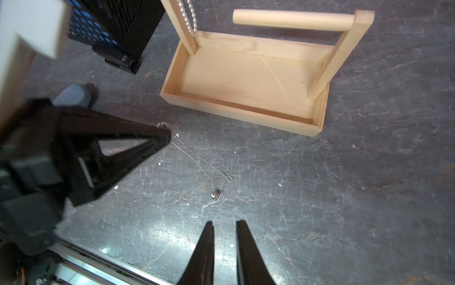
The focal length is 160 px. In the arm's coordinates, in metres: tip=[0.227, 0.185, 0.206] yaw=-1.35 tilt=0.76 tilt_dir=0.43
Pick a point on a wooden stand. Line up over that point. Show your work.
Wooden stand: pixel (245, 81)
Going straight down, the gripper lands at: (247, 202)
Gap right in the picture: about 0.004 m
Gap up in the picture: about 0.222 m
Picture right, in the arm's axes = (cos(yaw), sin(yaw)) = (cos(-1.35), sin(-1.35)) = (0.219, -0.976)
Picture up, in the arm's axes = (-sin(yaw), cos(yaw)) = (0.976, 0.219)
Move = gap right * picture right + gap up * picture up = 0.004 * (0.219, -0.976) + 0.222 * (0.976, 0.219) = (0.218, 0.045) m
New position = tip + move = (0.227, 0.185) + (0.218, 0.045) = (0.445, 0.230) m
Length of the move = sqrt(0.218^2 + 0.045^2) = 0.223 m
Lined up to begin with (within 0.02 m)? 0.223 >= 0.02, so no
